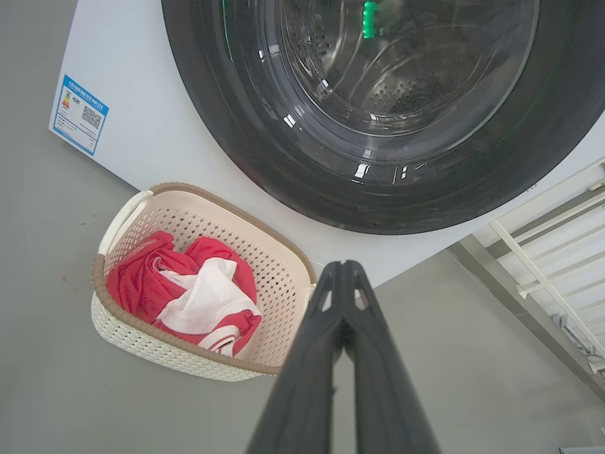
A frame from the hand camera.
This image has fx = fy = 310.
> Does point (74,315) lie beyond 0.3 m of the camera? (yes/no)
Yes.
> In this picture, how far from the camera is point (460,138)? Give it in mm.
Roughly 396 mm.
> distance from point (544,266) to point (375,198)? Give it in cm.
Estimated: 156.6 cm.
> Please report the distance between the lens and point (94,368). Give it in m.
0.402 m from the camera.
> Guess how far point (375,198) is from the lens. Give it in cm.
Its depth is about 45.1 cm.
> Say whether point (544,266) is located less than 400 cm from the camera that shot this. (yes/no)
Yes.
